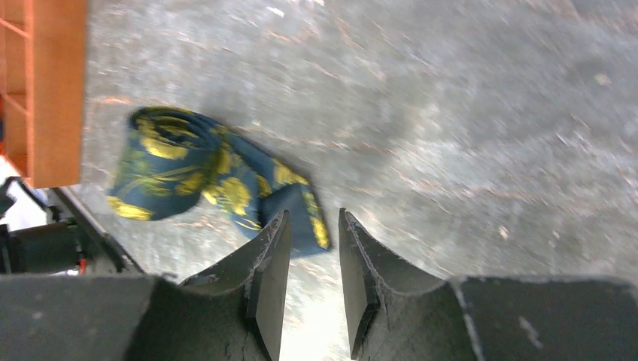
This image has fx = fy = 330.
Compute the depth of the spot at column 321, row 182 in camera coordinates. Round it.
21 cm
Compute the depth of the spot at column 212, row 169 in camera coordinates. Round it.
23 cm
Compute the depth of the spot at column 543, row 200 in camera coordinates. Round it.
14 cm
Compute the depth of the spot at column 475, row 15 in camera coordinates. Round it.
15 cm
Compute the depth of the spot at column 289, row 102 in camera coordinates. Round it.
22 cm
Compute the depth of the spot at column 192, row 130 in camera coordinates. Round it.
23 cm
